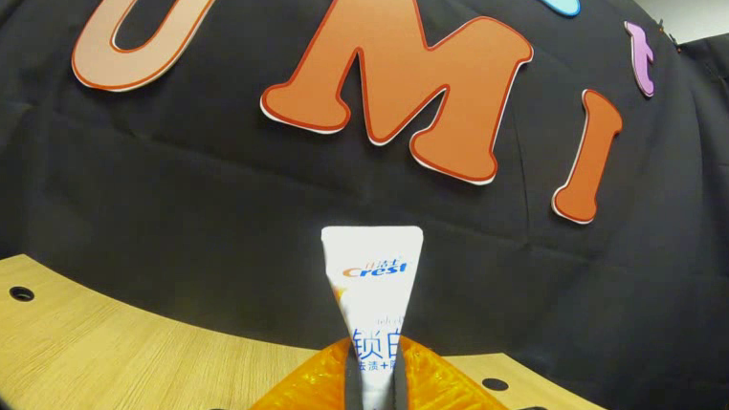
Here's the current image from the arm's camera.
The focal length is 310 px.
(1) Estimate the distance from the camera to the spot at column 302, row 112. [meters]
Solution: About 0.385 metres.
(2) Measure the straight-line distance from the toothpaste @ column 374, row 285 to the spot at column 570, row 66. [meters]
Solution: My estimate is 0.650 metres.
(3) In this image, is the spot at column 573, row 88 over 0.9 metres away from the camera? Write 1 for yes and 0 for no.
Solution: 0
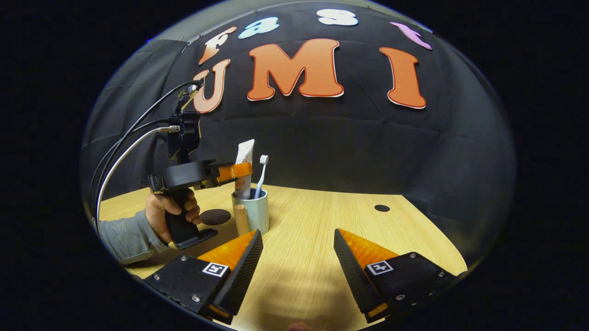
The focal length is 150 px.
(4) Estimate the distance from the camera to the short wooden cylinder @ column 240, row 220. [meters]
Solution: About 0.237 metres.
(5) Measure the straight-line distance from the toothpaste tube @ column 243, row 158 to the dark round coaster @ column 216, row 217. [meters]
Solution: My estimate is 0.221 metres.
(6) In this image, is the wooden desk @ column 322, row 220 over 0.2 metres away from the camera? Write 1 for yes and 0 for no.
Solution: 1
